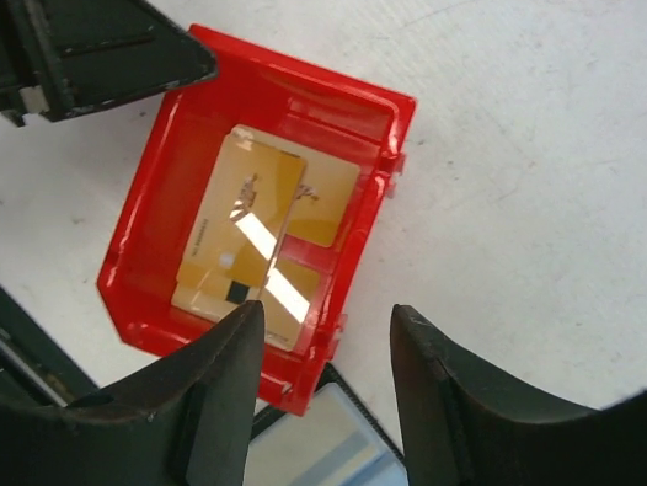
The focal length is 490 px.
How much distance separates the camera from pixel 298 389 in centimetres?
25.5

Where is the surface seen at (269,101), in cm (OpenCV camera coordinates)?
(-3.1, -8.2, 28.2)

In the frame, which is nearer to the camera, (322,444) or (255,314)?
(255,314)

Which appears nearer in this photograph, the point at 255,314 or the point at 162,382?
the point at 162,382

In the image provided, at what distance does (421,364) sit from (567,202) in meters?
0.279

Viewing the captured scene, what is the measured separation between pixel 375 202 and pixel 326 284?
0.091 metres

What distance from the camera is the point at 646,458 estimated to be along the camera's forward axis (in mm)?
34

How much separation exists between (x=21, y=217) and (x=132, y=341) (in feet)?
0.426

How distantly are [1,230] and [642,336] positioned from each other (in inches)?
17.26

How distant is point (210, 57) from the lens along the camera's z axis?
0.781 ft

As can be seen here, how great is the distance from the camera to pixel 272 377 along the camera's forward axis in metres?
0.263

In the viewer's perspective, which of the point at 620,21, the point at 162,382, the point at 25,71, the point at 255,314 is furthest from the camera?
the point at 620,21

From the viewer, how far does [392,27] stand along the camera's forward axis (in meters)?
0.321

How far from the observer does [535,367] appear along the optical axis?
329mm

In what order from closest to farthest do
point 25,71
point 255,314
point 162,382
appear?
1. point 162,382
2. point 255,314
3. point 25,71

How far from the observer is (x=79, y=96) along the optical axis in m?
0.199

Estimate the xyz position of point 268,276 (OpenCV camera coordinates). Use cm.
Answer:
(-3.5, 2.1, 31.1)

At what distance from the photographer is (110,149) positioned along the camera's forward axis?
316mm

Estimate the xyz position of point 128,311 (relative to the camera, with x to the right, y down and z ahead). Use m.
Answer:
(-0.103, 0.037, 0.258)

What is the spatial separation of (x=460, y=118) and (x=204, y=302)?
207 millimetres

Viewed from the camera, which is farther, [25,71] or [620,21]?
[620,21]

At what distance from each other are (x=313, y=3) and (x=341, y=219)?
14.3cm

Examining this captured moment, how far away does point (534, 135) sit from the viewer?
32.5 cm
